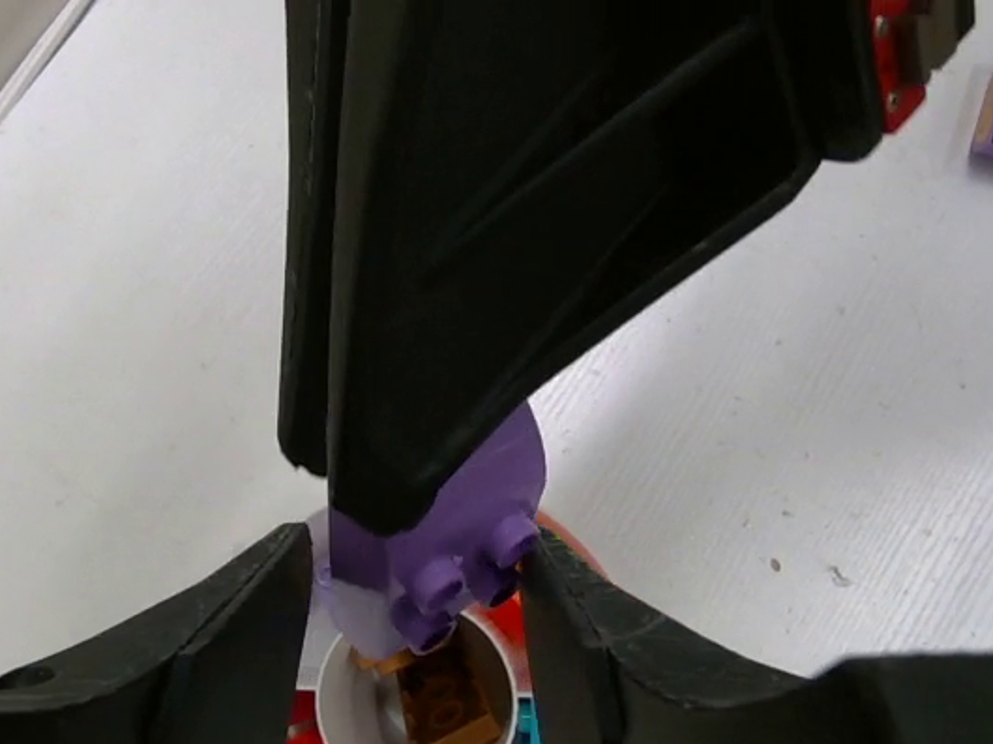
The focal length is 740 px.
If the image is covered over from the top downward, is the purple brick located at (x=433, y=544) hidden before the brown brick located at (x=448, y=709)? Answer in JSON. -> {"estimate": "yes"}
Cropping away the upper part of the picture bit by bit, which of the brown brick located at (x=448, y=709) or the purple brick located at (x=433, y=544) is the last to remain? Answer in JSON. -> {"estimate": "the brown brick"}
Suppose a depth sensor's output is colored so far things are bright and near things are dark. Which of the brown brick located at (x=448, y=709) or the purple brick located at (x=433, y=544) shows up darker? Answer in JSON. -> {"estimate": "the purple brick"}
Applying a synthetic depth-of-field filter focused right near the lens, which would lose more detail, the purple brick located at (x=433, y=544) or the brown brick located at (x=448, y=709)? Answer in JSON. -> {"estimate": "the brown brick"}
